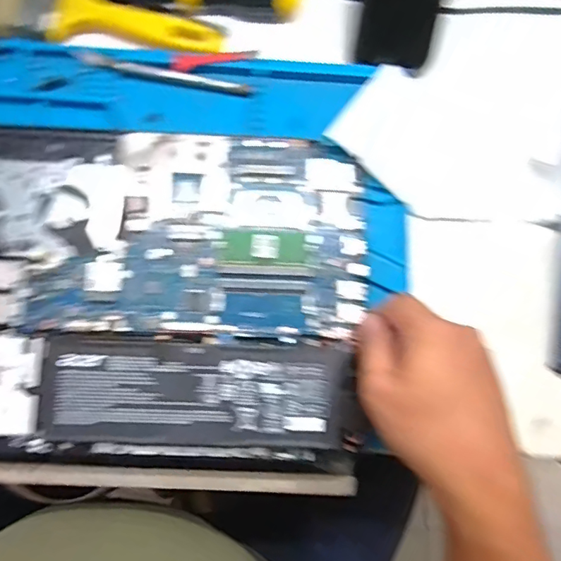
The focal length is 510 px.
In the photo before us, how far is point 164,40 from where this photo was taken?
0.44 m

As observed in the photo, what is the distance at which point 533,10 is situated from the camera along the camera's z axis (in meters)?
0.53

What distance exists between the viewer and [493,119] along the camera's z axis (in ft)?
1.56

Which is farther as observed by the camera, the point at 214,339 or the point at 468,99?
the point at 468,99

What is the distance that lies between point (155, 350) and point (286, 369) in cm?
9.6

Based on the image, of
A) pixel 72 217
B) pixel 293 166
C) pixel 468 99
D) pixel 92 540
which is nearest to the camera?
pixel 92 540

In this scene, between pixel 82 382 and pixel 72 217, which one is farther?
pixel 72 217

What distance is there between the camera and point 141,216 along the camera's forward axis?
1.242 feet

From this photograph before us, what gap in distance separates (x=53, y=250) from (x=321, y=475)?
0.27 meters

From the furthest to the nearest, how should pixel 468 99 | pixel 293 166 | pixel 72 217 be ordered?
pixel 468 99 > pixel 293 166 > pixel 72 217

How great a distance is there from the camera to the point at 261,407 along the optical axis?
1.159 feet

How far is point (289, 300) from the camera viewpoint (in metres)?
0.38

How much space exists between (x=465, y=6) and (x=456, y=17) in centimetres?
1.9

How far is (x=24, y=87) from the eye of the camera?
16.38 inches

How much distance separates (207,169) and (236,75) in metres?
0.10

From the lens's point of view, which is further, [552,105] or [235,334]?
[552,105]

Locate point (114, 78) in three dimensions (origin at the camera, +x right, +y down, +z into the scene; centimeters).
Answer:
(-14.2, -16.9, 43.1)

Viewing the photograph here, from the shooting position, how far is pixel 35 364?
33.5 cm

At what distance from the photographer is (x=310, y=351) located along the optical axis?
37.2 cm

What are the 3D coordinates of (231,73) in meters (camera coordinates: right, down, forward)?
(-0.045, -0.171, 0.444)

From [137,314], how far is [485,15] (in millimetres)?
411

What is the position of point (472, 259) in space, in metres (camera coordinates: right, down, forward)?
(0.152, -0.014, 0.447)

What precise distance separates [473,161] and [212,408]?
11.86 inches
